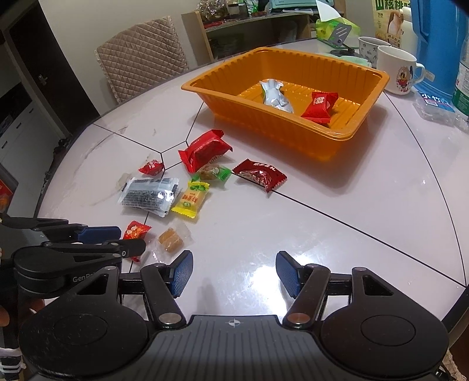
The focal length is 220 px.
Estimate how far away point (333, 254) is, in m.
0.19
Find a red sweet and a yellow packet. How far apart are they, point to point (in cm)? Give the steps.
Red sweet: pixel (209, 146), depth ~ 26.6 cm
Yellow packet: pixel (188, 207), depth ~ 24.2 cm
Gap across the image ~ 7.8 cm
Depth gap = 26.6 - 24.2 = 2.4 cm
Distance = sqrt(gap across the image**2 + depth gap**2) = sqrt(7.8**2 + 2.4**2) = 8.2 cm
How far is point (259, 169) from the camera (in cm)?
24.4
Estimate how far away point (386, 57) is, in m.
0.26
